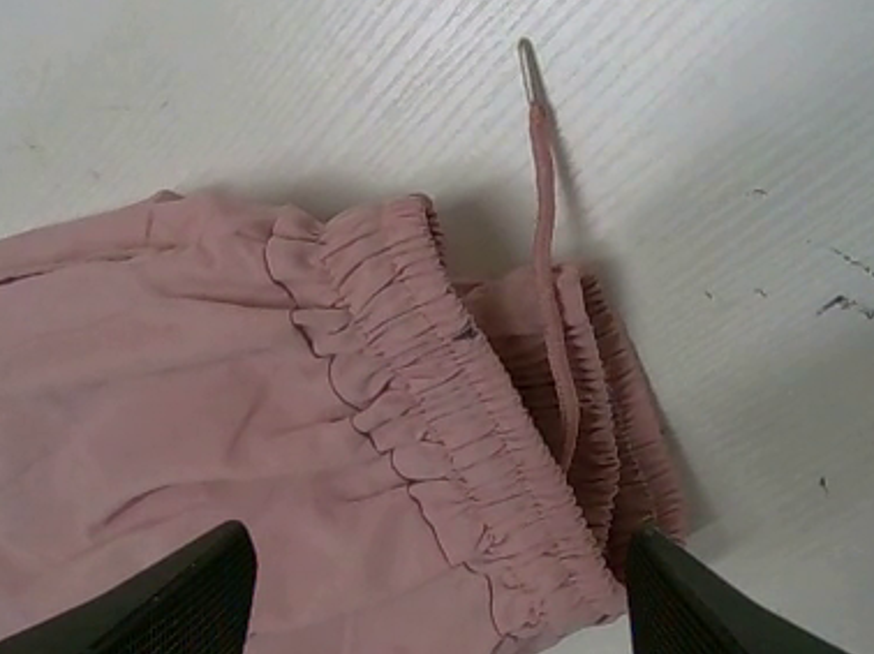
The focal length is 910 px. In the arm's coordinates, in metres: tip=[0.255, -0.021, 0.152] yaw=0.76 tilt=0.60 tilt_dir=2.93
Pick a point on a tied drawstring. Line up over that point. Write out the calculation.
Tied drawstring: at (544, 139)
Where the gripper would land: (625, 318)
Gap right in the image: about -0.027 m
Gap up in the image: about 0.050 m
Image right, in the arm's axes = (cos(yaw), sin(yaw)) = (cos(0.76), sin(0.76)) = (0.725, 0.689)
Image up, in the arm's axes = (-sin(yaw), cos(yaw)) = (-0.689, 0.725)
Move = gap right * image right + gap up * image up = -0.027 * (0.725, 0.689) + 0.050 * (-0.689, 0.725) = (-0.054, 0.018) m
New position = tip + move = (0.255, -0.021) + (-0.054, 0.018) = (0.201, -0.003) m
Distance to move = sqrt((-0.054)^2 + 0.018^2) = 0.057 m
Lined up before moving (within 0.02 m)? 0.057 >= 0.02, so no
